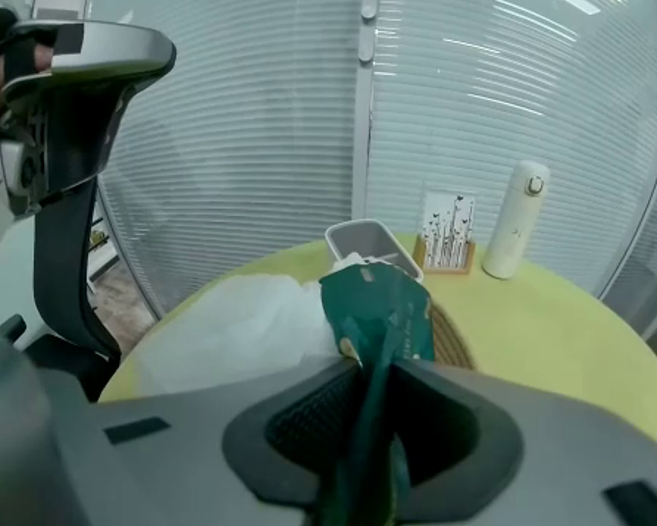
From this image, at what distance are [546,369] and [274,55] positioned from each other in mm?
758

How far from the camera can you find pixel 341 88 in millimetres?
411

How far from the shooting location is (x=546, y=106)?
281mm

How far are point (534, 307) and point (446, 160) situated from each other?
37.2 centimetres

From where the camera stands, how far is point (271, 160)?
21.28 inches

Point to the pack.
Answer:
(377,316)

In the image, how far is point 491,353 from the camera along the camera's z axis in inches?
8.67

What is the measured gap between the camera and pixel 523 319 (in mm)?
245

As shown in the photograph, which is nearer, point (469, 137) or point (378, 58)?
point (378, 58)

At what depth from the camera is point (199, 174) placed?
603mm

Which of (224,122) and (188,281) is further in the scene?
(188,281)

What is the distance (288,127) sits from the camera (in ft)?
1.59

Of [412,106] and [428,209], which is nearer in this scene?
[428,209]

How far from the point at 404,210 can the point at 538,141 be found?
15.19 inches

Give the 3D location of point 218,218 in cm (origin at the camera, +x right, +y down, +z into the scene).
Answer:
(-34.8, -13.5, 67.6)

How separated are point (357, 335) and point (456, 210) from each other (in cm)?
29.3

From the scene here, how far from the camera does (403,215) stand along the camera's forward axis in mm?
546

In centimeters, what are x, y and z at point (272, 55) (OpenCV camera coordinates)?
(-15.0, -46.1, 39.1)

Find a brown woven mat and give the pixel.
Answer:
(451, 338)
